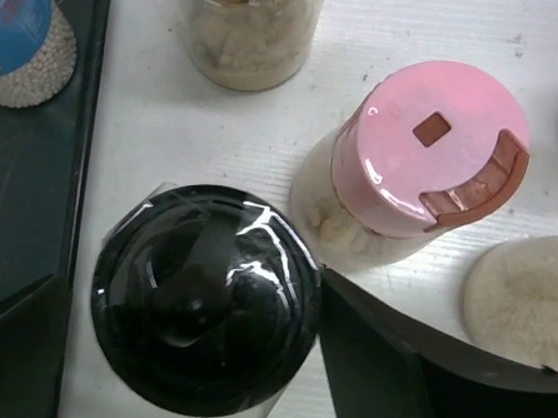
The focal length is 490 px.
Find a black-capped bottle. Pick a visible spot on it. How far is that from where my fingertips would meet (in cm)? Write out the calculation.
Where the fingertips would meet: at (189, 283), depth ≈ 14.9 cm
Black-capped bottle: at (207, 297), depth ≈ 11.3 cm
Forward = object depth - fingertip depth = 11.3 - 14.9 = -3.6 cm
Right of the fingertips ≈ 0.5 cm
Down from the fingertips ≈ -0.2 cm
Distance = √(forward² + right² + down²) = √((-3.6)² + 0.5² + (-0.2)²) = 3.6 cm
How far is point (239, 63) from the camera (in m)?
0.22
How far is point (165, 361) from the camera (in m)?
0.12
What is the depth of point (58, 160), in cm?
25.1
